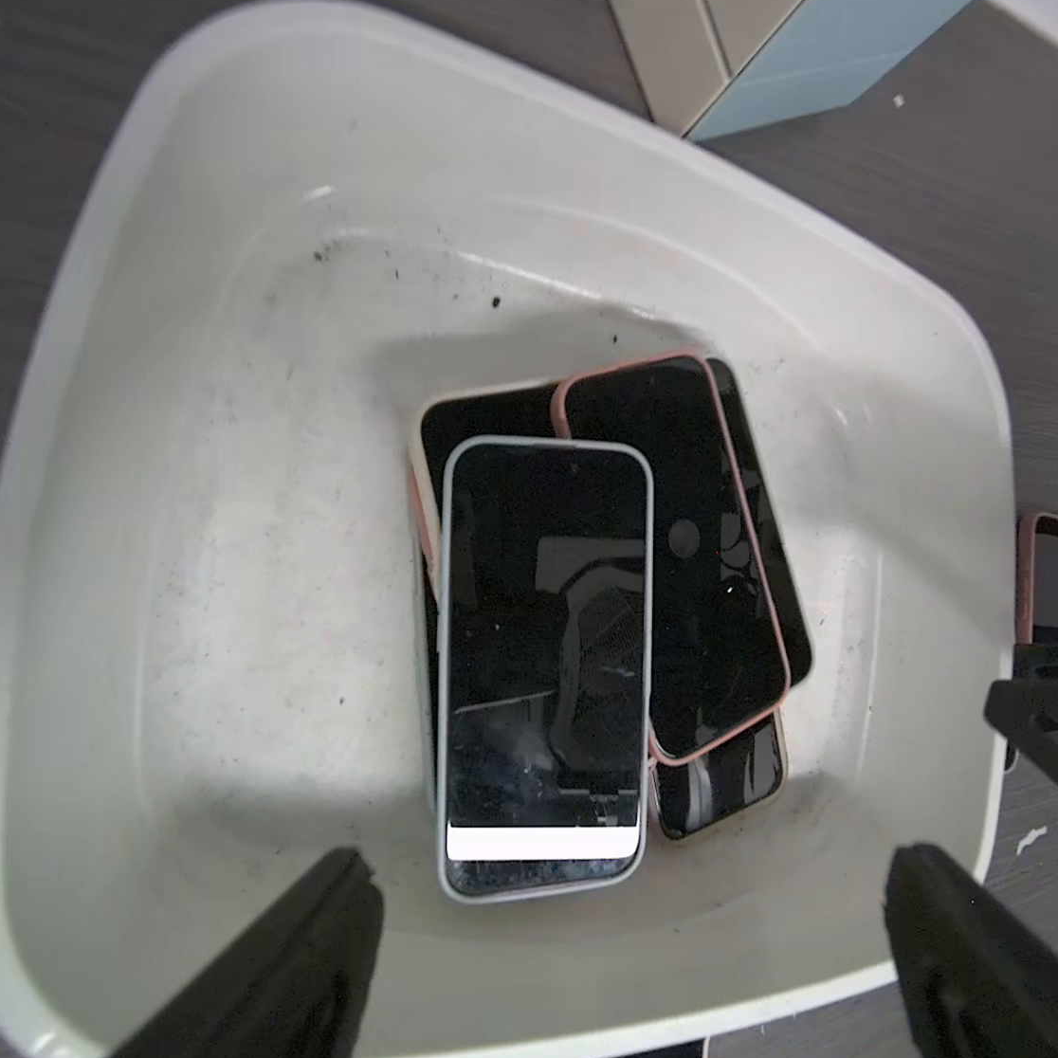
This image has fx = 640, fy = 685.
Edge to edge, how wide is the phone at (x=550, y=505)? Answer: roughly 7.3 centimetres
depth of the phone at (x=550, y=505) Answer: roughly 22.0 centimetres
